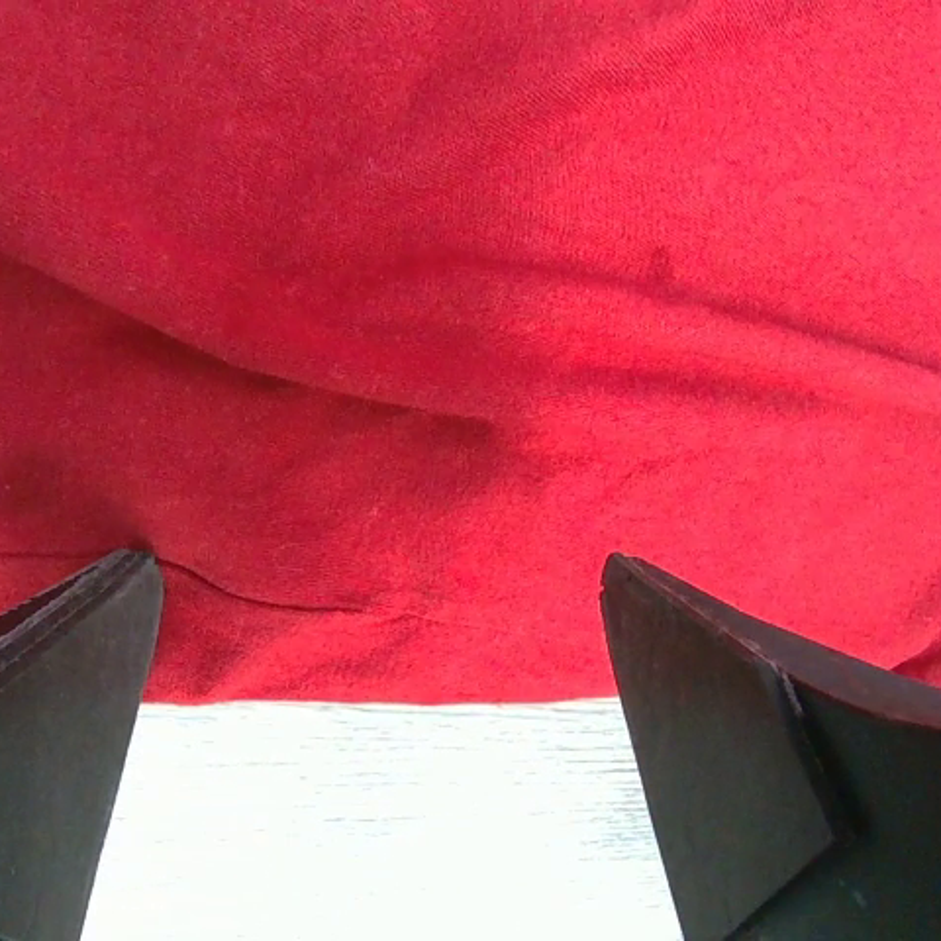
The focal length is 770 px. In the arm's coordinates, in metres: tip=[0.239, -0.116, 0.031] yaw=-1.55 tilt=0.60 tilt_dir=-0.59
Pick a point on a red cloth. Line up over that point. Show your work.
Red cloth: at (391, 312)
Where the gripper would land: (346, 528)
Gap right in the image ≈ 0.009 m
Gap up in the image ≈ 0.047 m
Image right, in the arm's axes = (cos(yaw), sin(yaw)) = (cos(-1.55), sin(-1.55)) = (0.021, -1.000)
Image up, in the arm's axes = (-sin(yaw), cos(yaw)) = (1.000, 0.021)
Move = gap right * image right + gap up * image up = 0.009 * (0.021, -1.000) + 0.047 * (1.000, 0.021) = (0.047, -0.008) m
Target = tip + move = (0.239, -0.116) + (0.047, -0.008) = (0.286, -0.124) m
Distance to move = sqrt(0.047^2 + (-0.008)^2) = 0.048 m
Already lined up (within 0.02 m)? 0.048 >= 0.02, so no
